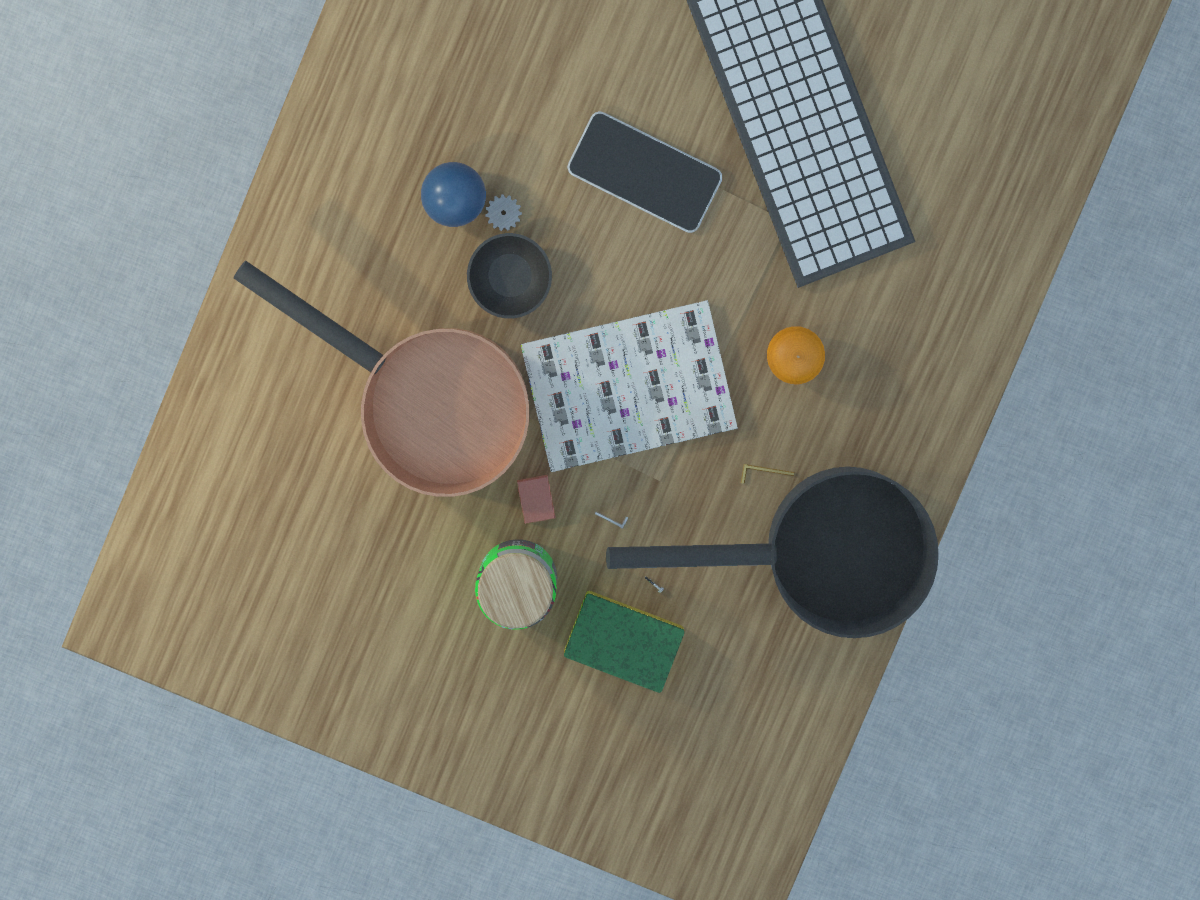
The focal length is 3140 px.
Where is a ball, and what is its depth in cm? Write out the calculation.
Position in the image: (453, 194)
Endpoints: (421, 194), (485, 194)
Span in the image = 485 - 421 = 64 px
Actual span ≈ 6.5 cm
Depth = focal length · actual span / span in the image = 3140 · 6.5 / 64 = 318.9 cm
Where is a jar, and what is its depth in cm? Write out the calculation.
Position in the image: (516, 584)
Endpoints: (506, 627), (527, 541)
Span in the image = √((527 - 506)² + (627 - 541)²) = 89 px
Actual span ≈ 9.0 cm
Depth = focal length · actual span / span in the image = 3140 · 9.0 / 89 = 317.5 cm
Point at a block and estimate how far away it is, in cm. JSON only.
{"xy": [536, 499], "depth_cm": 324.7}
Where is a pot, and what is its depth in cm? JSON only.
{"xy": [830, 552], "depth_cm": 327.0}
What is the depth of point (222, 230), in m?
4.015
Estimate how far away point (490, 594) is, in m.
3.154
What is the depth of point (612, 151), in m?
3.232
